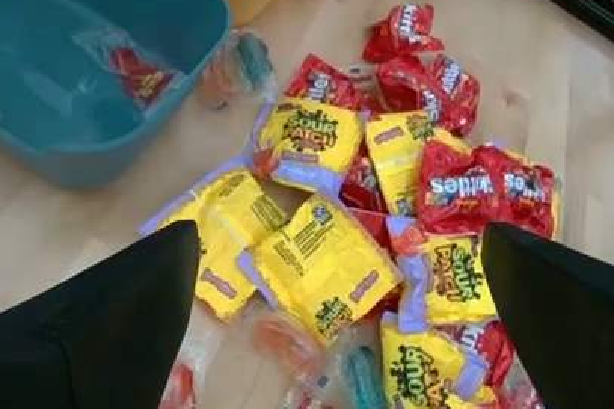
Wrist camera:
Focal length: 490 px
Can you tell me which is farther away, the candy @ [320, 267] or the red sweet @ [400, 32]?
red sweet

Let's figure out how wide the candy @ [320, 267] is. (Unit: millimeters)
72

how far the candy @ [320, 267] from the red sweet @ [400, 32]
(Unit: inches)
9.4

